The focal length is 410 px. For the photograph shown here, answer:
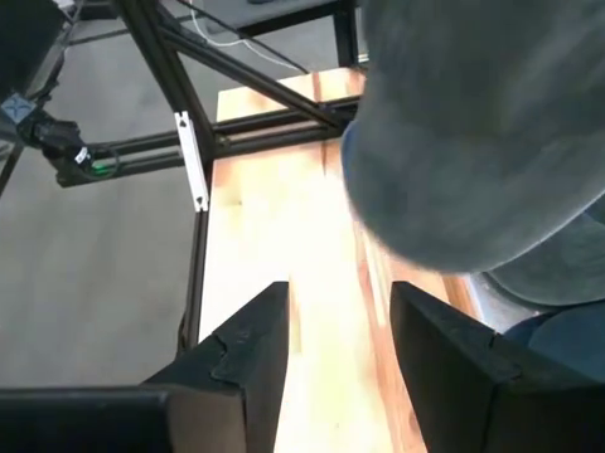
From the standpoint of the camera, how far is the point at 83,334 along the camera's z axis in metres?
1.559

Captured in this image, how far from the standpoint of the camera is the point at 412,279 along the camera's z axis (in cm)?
51.4

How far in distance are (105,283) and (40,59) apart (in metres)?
1.981

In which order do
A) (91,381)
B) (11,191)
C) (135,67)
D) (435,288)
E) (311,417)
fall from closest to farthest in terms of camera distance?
(311,417) < (435,288) < (91,381) < (11,191) < (135,67)

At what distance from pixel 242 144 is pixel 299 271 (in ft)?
0.866

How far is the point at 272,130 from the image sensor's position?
0.703 meters

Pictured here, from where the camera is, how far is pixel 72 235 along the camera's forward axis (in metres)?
1.862

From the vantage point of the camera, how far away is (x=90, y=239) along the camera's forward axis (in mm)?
1831

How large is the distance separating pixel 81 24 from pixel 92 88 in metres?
0.929

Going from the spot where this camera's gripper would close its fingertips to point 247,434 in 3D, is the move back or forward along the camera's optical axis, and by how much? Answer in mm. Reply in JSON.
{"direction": "back", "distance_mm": 48}

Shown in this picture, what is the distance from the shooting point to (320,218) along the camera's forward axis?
59.3 centimetres

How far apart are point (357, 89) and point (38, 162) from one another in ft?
7.045

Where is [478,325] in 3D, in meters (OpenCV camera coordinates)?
(0.033, 0.019, 0.076)

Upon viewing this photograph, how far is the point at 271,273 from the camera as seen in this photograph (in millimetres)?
556

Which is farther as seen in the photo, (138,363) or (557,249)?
(138,363)

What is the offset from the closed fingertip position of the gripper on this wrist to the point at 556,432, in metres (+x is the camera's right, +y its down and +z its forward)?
(0.017, 0.005, -0.063)

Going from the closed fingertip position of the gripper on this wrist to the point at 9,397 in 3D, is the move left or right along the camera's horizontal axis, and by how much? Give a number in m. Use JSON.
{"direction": "left", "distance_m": 0.037}

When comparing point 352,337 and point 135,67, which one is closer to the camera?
point 352,337

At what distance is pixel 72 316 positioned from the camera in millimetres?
1614

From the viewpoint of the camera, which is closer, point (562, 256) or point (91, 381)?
point (562, 256)

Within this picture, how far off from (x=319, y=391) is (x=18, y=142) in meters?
0.590

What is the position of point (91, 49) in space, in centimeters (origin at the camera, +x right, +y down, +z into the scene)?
(-146.5, -123.0, 282.9)

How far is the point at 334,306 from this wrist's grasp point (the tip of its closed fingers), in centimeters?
41.4

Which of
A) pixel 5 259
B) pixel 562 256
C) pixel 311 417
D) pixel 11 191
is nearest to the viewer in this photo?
pixel 562 256

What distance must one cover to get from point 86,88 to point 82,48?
54.6 cm

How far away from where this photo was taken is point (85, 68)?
2689 mm

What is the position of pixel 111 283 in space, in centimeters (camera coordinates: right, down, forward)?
(-77.8, 23.4, 166.7)
